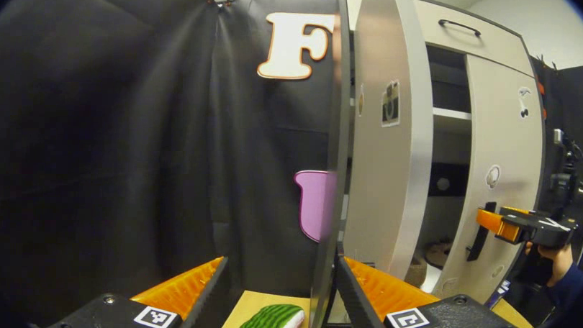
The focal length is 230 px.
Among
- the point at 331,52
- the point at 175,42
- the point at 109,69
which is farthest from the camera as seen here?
the point at 331,52

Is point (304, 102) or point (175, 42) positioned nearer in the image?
point (175, 42)

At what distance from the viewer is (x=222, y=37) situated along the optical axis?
597 mm

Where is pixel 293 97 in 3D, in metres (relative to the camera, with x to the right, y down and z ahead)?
(0.006, -0.211, 0.619)

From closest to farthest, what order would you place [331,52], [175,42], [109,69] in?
[109,69], [175,42], [331,52]

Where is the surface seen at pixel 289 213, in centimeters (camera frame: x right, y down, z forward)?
(-0.5, 16.9, 68.1)

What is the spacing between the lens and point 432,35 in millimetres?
301

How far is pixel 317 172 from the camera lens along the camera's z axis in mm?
650

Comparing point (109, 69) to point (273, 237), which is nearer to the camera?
point (109, 69)

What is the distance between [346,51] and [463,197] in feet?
2.216

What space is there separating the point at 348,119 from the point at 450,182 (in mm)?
549

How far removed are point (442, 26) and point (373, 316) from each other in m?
0.507

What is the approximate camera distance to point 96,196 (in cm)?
24.7

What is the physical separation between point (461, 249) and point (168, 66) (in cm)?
73.2

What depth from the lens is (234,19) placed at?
588 millimetres

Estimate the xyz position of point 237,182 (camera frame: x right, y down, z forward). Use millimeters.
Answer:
(-155, 61, 653)

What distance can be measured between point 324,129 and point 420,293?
0.573 metres

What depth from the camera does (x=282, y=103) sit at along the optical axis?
62.5 centimetres

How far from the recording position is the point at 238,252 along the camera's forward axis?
703 millimetres

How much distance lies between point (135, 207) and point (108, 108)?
199 mm

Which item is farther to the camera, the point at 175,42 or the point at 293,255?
the point at 293,255

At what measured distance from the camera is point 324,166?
2.130 ft

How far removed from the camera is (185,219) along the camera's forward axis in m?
0.495
